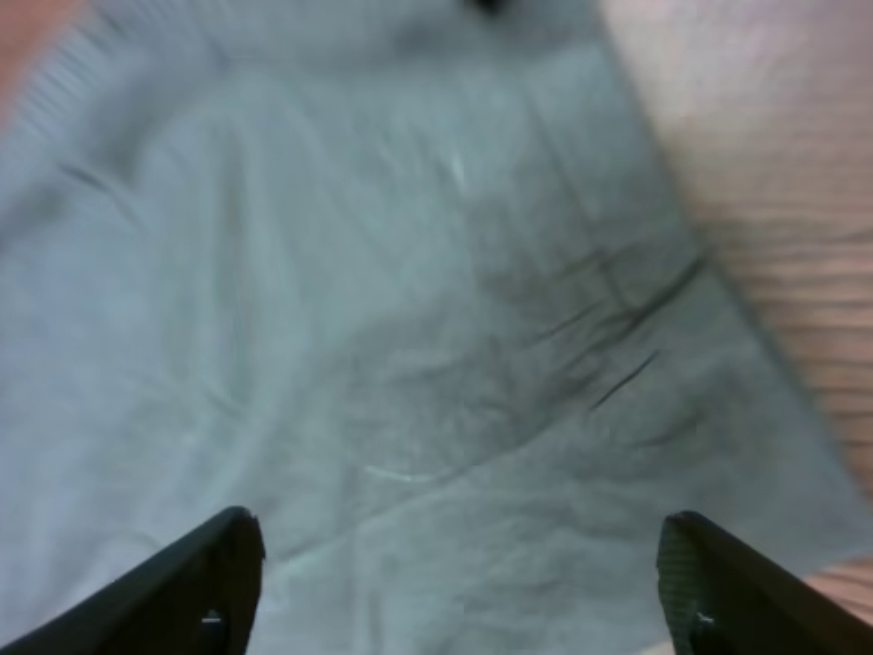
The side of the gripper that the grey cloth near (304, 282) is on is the left.
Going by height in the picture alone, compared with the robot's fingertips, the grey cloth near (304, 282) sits higher.
